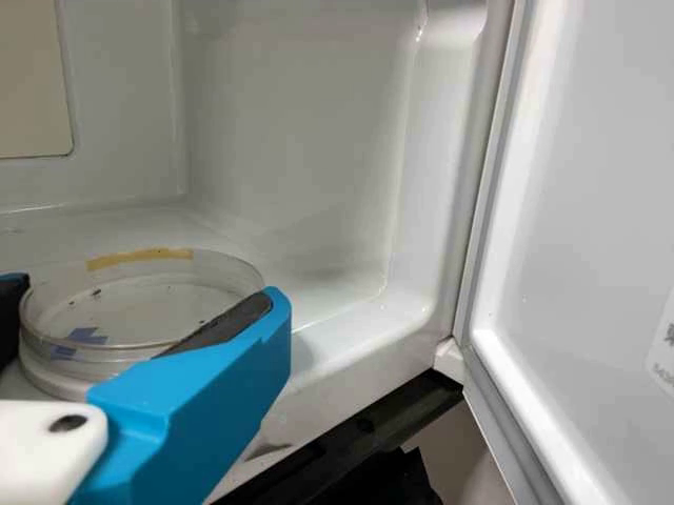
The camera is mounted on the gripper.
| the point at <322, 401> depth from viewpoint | 14.8 cm |
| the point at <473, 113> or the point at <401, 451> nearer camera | the point at <473, 113> |
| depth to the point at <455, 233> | 16.3 cm |
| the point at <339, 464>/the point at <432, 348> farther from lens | the point at <432, 348> |
